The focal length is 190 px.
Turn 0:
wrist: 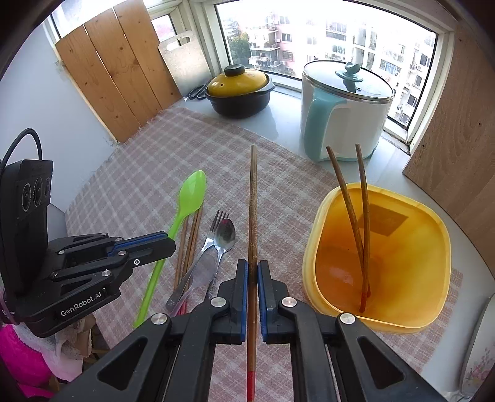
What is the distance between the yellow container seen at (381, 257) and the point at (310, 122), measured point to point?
approximately 0.22 meters
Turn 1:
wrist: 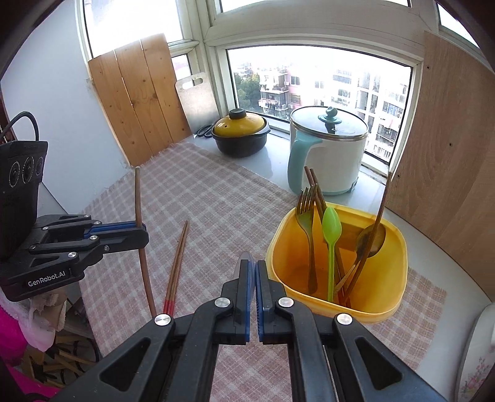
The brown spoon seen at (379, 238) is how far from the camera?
approximately 0.19 meters
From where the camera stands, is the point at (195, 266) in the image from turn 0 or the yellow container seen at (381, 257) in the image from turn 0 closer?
the yellow container seen at (381, 257) in the image from turn 0
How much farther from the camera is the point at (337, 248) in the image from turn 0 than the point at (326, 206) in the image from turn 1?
0.05 meters
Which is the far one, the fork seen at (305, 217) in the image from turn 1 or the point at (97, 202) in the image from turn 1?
the point at (97, 202) in the image from turn 1
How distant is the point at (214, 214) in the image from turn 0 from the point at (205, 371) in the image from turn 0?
approximately 0.28 meters
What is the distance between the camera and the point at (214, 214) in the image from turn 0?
approximately 0.32 meters
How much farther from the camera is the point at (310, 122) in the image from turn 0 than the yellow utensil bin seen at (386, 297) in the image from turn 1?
0.09 meters
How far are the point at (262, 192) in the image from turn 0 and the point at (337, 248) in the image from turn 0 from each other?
approximately 0.15 meters
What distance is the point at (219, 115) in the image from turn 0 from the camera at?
approximately 0.45 meters
